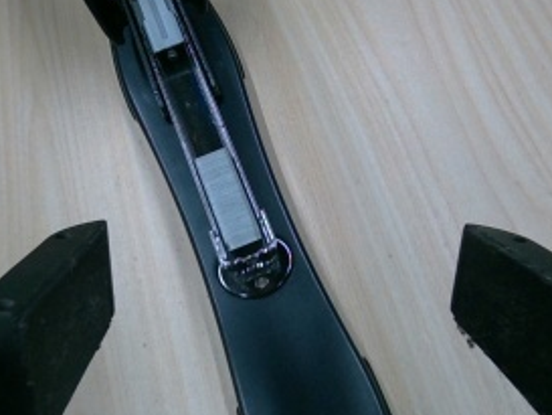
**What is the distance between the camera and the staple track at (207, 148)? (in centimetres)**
16 centimetres

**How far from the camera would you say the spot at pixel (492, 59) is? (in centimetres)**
20 centimetres

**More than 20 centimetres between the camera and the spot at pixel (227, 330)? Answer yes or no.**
no

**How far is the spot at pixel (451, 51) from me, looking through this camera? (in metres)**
0.20 metres

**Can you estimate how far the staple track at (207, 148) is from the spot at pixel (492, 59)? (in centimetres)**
14 centimetres

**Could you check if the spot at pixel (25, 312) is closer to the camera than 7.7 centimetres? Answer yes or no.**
yes

